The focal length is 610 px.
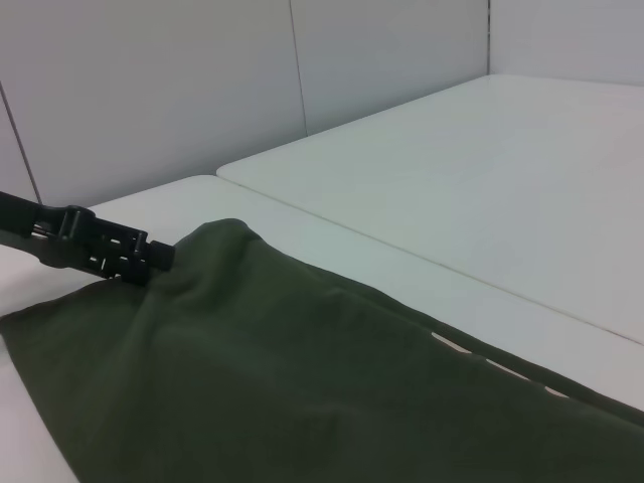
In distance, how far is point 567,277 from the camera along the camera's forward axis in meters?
0.458

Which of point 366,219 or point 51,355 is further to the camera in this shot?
point 366,219

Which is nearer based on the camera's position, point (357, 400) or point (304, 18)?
point (357, 400)

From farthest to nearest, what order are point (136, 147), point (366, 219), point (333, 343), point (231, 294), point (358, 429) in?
point (136, 147) → point (366, 219) → point (231, 294) → point (333, 343) → point (358, 429)

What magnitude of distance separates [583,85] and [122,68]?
2.206 feet

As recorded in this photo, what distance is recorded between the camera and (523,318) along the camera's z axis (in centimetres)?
41.8

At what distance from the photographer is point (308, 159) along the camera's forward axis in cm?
80.3

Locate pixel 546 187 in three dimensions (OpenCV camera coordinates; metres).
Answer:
(0.221, -0.056, 0.618)

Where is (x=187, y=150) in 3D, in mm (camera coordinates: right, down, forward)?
(-187, -124, 814)

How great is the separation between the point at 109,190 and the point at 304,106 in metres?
0.307

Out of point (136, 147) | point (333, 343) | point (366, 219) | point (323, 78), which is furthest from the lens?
point (323, 78)

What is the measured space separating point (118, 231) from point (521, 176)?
413 millimetres

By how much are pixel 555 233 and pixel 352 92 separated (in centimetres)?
50.5

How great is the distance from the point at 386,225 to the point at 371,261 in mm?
71

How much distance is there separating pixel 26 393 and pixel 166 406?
0.114 metres

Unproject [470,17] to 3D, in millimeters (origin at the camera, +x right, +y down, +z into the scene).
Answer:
(239, -378, 1030)

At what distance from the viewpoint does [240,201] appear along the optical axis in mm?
691

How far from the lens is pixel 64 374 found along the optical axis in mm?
418

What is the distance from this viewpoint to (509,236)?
0.530 m

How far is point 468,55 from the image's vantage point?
1.057 m

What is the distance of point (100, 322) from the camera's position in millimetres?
473

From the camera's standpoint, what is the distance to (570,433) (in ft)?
1.035

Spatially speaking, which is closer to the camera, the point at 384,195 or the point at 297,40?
the point at 384,195
